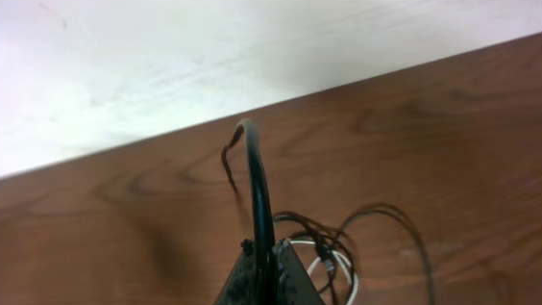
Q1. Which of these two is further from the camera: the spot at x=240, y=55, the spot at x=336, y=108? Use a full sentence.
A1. Comparing the spot at x=240, y=55 with the spot at x=336, y=108, the object at greater depth is the spot at x=336, y=108.

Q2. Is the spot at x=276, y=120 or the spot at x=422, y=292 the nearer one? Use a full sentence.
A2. Checking the spot at x=276, y=120 against the spot at x=422, y=292, the one with less depth is the spot at x=422, y=292.

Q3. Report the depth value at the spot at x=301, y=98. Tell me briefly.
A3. The spot at x=301, y=98 sits 59.9 cm from the camera.

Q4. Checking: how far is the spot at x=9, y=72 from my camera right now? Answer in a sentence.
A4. The distance from the camera to the spot at x=9, y=72 comes out to 44.3 cm.

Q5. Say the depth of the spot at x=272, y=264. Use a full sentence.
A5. The spot at x=272, y=264 appears at a camera distance of 8.4 cm.

